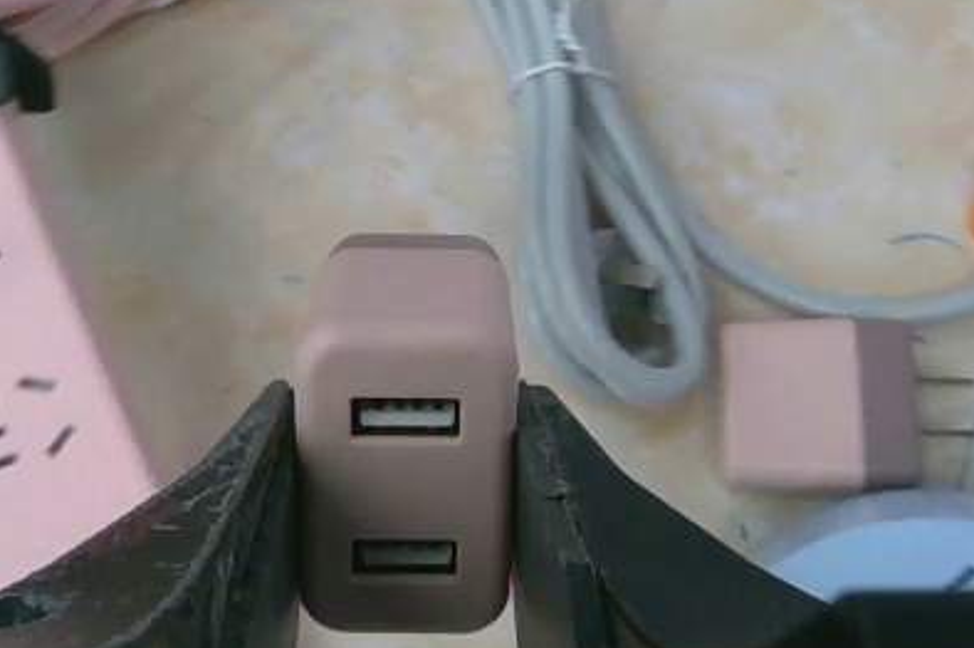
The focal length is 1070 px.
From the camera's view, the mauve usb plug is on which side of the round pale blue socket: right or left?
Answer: Left
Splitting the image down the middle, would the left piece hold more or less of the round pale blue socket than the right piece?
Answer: Less
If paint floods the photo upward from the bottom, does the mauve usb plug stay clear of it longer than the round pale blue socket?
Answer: Yes
